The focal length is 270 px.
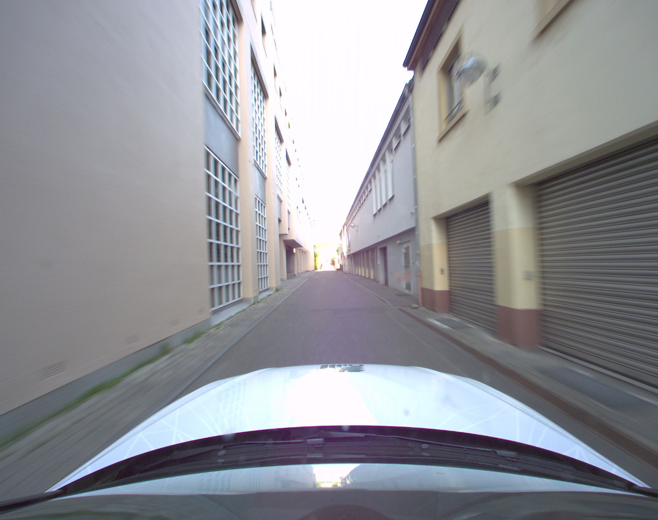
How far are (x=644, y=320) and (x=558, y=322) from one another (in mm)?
1232

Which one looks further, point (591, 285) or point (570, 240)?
point (570, 240)

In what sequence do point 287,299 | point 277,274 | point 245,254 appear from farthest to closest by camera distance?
point 277,274 → point 287,299 → point 245,254

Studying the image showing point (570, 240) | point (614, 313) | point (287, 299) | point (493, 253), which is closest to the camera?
point (614, 313)

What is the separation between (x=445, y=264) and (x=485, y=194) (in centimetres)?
305

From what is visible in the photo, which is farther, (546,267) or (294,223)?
(294,223)

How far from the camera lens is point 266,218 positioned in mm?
14313

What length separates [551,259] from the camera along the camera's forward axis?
4.41m

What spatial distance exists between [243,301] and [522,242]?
853cm

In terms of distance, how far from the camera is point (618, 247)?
3.29 metres

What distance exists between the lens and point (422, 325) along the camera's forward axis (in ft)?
21.1

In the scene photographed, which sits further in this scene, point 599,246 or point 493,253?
point 493,253

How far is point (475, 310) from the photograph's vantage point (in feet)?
21.6

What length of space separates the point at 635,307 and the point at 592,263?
0.73 metres

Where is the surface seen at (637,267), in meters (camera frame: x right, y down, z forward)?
(3.73, 0.09, 3.11)

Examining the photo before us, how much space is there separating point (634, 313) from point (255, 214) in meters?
10.3

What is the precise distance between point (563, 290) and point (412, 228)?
6.29 metres

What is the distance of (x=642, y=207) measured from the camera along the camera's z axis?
9.92 feet

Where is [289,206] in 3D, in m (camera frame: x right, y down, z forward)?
(-3.42, -4.51, 23.20)

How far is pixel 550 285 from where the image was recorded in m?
4.38

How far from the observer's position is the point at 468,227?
22.4 ft

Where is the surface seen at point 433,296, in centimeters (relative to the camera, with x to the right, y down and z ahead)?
(322, 112, 816)

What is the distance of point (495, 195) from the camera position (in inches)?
198
